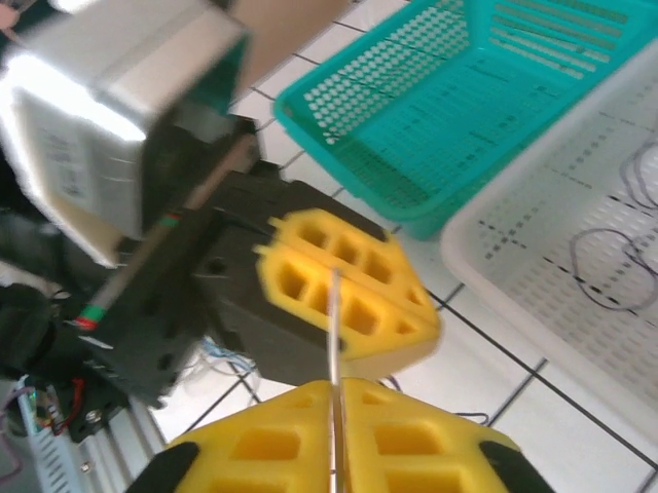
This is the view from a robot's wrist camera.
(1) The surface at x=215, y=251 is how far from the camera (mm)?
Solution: 126 mm
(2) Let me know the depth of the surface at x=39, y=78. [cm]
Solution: 7 cm
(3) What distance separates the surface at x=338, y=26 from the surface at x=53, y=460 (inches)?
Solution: 30 in
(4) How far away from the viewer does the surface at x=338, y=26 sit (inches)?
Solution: 29 in
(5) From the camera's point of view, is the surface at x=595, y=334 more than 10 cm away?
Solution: yes
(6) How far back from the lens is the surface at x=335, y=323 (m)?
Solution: 0.11 m
